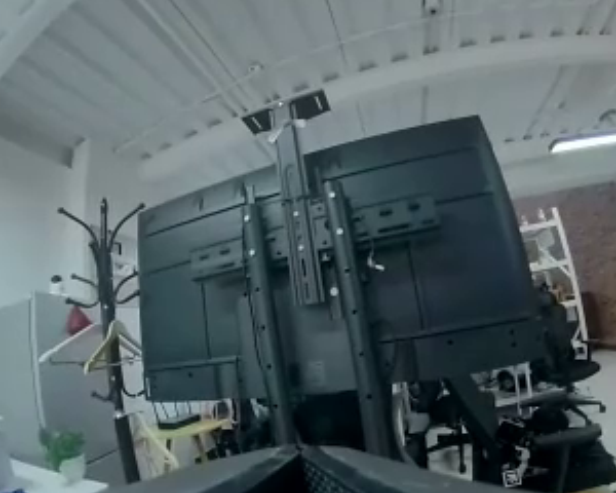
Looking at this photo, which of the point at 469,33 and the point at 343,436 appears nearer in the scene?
the point at 343,436

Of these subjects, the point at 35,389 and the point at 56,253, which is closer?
the point at 35,389

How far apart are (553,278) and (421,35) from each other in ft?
8.79

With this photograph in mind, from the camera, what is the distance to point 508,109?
2545 mm

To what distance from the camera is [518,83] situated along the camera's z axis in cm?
220.5

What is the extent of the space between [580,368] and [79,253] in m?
3.78

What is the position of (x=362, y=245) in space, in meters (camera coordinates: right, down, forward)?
(0.122, -0.004, 0.691)

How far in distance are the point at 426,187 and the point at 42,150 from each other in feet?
8.40

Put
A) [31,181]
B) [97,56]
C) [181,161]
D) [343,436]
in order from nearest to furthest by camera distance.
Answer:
[343,436] < [97,56] < [31,181] < [181,161]

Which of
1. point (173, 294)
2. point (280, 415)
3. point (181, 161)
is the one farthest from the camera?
point (181, 161)

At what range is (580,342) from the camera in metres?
2.21

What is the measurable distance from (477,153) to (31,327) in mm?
1684

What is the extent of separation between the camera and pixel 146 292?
92.1 cm

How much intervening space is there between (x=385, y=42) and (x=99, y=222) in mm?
2241

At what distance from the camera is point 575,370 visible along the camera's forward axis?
1850mm

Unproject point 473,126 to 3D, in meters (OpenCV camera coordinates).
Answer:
(0.449, -0.342, 0.790)

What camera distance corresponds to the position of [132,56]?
159.2 cm

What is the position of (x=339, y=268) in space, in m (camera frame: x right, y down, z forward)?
(0.067, 0.044, 0.645)

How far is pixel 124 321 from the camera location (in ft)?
3.36

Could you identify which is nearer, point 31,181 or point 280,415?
point 280,415

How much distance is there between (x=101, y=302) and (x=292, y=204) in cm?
68.4

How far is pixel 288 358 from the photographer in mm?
711

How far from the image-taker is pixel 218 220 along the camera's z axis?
89.1 centimetres
